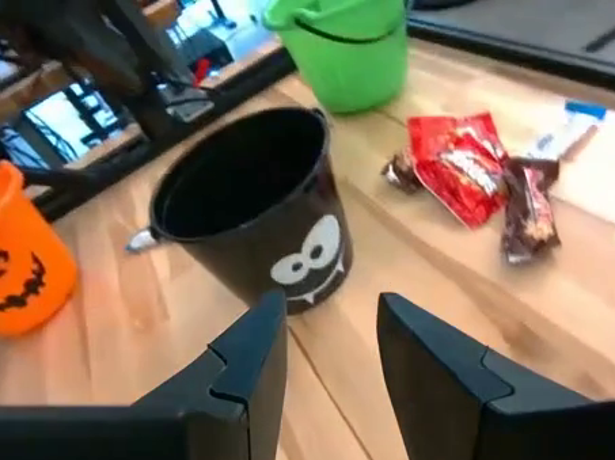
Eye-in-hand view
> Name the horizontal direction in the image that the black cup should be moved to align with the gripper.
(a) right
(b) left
(a) right
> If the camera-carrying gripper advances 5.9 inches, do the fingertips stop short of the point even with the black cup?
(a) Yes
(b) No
(a) Yes
